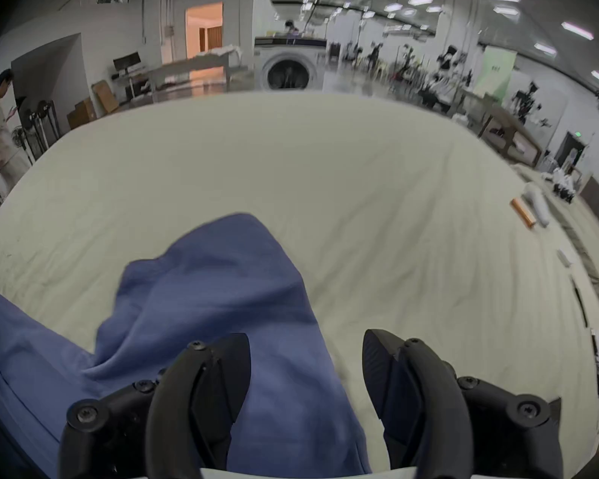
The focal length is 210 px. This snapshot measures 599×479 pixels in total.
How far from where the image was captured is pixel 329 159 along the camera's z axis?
12.41 inches

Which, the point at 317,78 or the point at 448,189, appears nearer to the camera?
the point at 448,189

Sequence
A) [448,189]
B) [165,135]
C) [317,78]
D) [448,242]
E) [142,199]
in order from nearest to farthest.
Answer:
[448,242] → [142,199] → [448,189] → [165,135] → [317,78]

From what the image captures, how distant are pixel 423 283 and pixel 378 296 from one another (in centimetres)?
5.2

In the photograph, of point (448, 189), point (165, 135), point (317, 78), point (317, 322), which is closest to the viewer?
point (317, 322)

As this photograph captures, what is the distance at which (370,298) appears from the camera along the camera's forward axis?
17.1cm

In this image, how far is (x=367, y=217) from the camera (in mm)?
234

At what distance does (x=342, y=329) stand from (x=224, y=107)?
24.27 inches

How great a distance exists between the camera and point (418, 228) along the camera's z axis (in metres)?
0.227

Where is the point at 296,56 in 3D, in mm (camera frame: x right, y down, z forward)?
(-43, -1475, 1320)

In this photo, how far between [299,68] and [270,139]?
1.689 m

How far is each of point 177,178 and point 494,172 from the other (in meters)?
0.694

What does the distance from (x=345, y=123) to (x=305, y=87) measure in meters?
1.543

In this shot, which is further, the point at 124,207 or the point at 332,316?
the point at 124,207

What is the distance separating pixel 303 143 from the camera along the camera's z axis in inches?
13.72

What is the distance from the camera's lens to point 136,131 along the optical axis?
0.434m

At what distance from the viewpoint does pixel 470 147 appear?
46.8 centimetres

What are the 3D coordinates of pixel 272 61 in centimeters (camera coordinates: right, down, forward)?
(-23.8, -144.3, 134.8)

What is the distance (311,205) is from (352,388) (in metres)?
0.188

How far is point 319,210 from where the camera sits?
9.37 inches

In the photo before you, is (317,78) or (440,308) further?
(317,78)

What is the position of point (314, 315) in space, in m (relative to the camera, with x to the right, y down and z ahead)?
(0.012, 0.060, 0.161)

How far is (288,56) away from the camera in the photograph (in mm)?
1316
